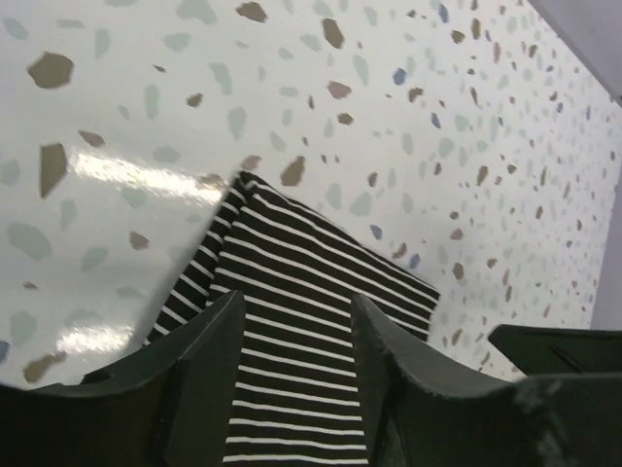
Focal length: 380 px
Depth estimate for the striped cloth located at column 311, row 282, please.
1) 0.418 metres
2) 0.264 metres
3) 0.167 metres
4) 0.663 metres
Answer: 2
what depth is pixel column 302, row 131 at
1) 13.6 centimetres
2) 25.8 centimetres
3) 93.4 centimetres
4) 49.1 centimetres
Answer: 2
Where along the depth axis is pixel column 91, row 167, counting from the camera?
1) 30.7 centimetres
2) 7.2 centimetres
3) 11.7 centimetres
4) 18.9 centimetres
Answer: 4
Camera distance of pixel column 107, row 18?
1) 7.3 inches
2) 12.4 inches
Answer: 1
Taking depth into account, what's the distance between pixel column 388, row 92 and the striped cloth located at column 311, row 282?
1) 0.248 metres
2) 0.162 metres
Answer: 2
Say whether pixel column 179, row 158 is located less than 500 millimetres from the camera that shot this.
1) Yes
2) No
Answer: 1
